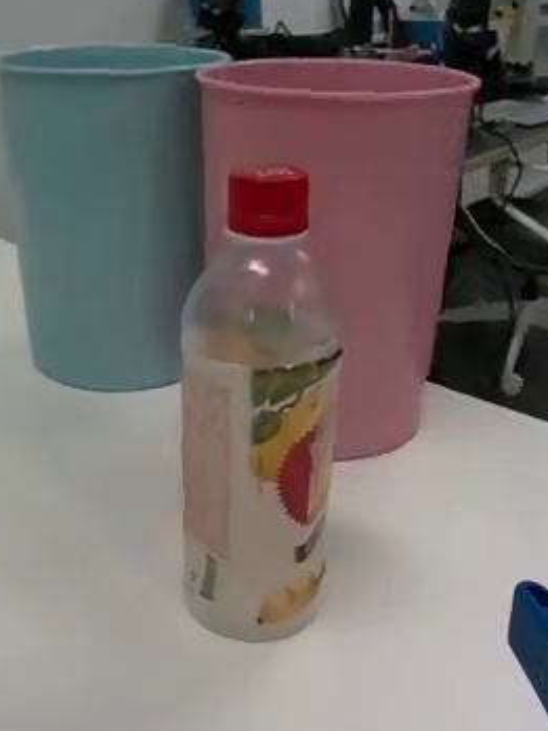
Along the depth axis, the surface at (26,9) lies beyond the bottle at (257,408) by 143 centimeters.
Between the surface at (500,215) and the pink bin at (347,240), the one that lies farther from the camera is the surface at (500,215).
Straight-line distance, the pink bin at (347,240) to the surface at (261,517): 17 centimeters.
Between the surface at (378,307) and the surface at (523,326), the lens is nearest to the surface at (378,307).
